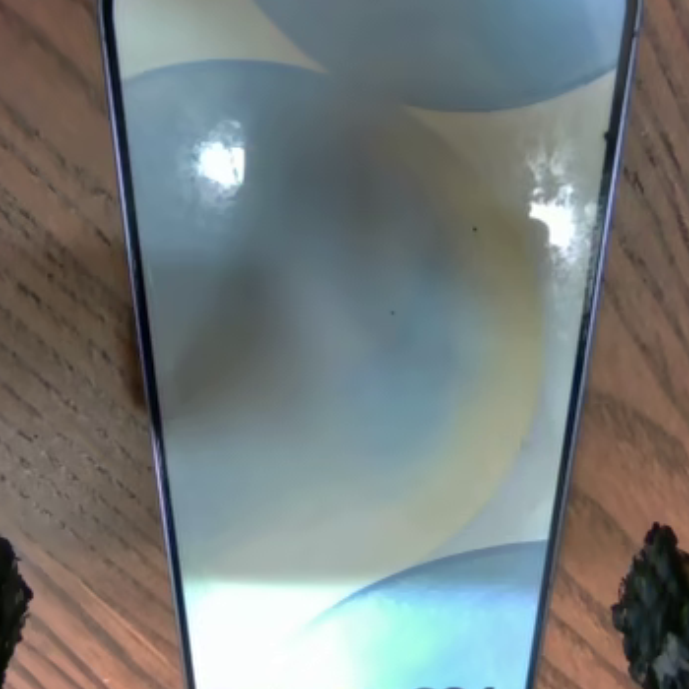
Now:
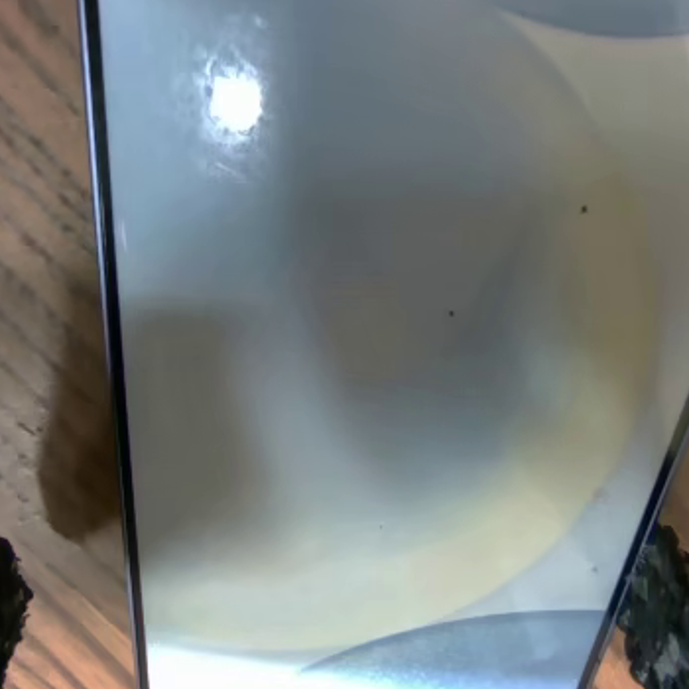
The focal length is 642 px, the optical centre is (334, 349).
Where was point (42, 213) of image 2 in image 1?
[32, 266]
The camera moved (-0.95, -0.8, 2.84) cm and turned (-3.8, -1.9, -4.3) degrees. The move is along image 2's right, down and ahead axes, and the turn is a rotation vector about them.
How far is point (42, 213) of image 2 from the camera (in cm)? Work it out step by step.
In image 1: (32, 266)
Lens distortion: small
Without the rotation = (32, 266) rotated by (3.8, 1.9, 4.3) degrees = (63, 202)
Parallax in x = 63 - 42 = 21 px
Pixels from centre = 63 - 334 = -271 px
Depth = (focal length * move right - pixels from centre * move ahead) / parallax = (642 * (-0.95) - (-271) * 2.84) / 21 = (-609.9 - (-769.64)) / 21 = 159.74 / 21 = 7.6 cm
